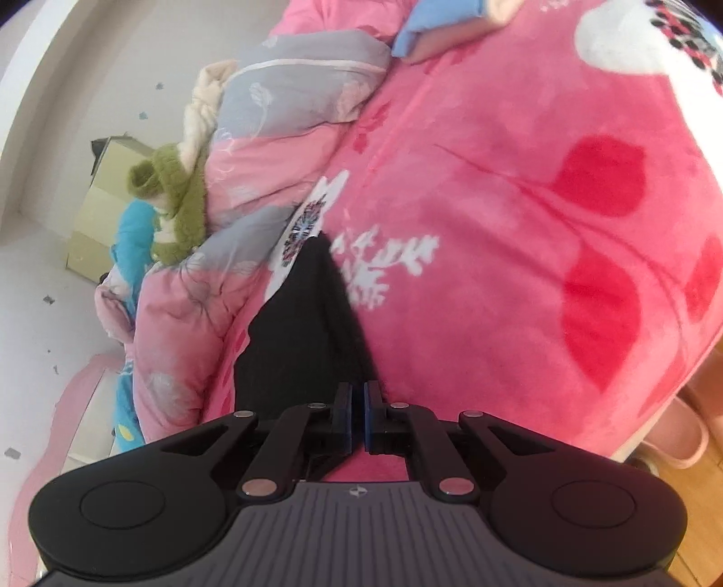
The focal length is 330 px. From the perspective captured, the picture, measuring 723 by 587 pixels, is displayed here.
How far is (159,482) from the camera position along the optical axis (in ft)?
0.172

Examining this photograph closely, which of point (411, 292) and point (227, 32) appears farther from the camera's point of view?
point (227, 32)

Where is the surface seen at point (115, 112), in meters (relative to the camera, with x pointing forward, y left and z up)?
(1.797, 1.890, 1.553)

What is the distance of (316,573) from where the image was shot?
0.123 ft

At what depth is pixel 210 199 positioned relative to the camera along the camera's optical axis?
55.2cm

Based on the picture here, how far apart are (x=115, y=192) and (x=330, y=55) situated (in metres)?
2.094

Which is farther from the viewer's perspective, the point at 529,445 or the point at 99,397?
the point at 99,397

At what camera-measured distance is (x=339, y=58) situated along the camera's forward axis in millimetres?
486

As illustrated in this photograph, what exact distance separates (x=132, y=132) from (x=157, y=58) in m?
0.628

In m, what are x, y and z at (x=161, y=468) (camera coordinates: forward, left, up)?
(0.057, 0.041, -0.033)

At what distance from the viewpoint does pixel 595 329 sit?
0.109m

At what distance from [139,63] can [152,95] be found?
0.330 m

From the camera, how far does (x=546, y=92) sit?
153 millimetres

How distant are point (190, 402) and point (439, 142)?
637 millimetres

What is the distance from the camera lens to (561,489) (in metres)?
0.052

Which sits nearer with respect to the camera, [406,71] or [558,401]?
[558,401]

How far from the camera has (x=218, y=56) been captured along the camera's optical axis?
1.833 meters

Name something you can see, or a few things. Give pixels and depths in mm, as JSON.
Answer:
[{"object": "bedspread", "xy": [519, 225], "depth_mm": 143}]
